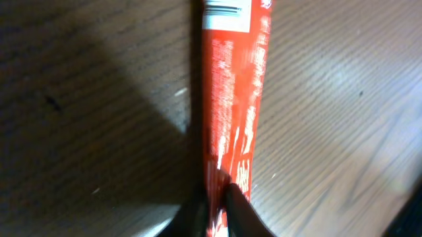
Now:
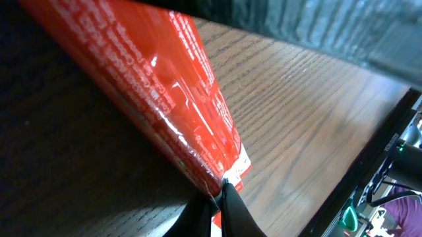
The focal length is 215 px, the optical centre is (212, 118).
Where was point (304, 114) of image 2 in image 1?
[286, 207]
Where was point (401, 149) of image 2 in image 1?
out of view
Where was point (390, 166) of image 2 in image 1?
out of view
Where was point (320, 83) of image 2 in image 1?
[300, 178]
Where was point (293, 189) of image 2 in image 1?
out of view
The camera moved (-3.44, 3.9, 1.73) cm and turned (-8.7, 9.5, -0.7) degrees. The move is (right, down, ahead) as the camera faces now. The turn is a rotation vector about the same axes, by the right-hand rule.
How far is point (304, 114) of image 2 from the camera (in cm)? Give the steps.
In image 1: (286, 207)
Lens distortion: small
Without the rotation = (286, 207) rotated by (8.7, -9.5, 0.7) degrees = (245, 169)
Disparity in x = 245 - 304 = -59 px
Pixels from centre = 245 - 212 = 33 px
Depth = (focal length * move right - pixels from centre * move ahead) / disparity = (215 * (-3.44) - 33 * 1.73) / (-59) = (-739.6 - 57.09) / (-59) = -796.69 / (-59) = 13.5 cm
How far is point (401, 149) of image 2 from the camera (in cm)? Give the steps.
In image 1: out of view, so can't triangulate
Estimated depth: about 34.5 cm
